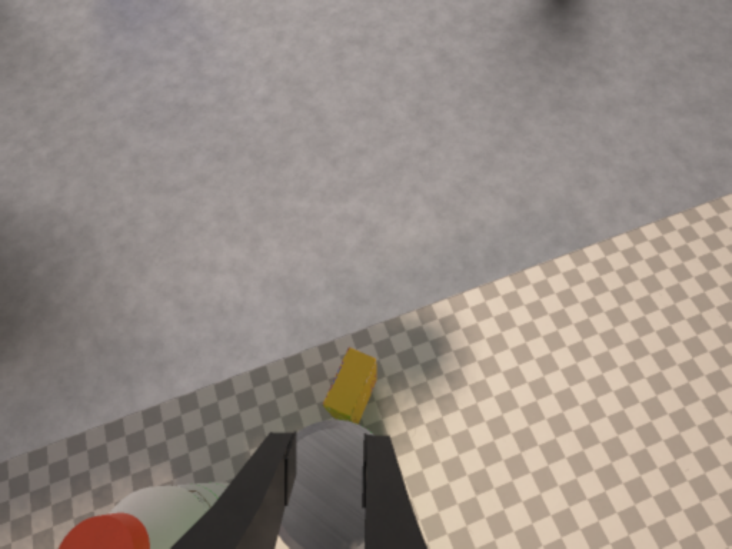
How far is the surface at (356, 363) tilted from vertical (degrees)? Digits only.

90

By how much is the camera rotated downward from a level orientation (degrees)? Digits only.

66

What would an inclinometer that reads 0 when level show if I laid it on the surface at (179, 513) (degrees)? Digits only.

68

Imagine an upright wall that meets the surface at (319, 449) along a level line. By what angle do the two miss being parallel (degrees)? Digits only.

90

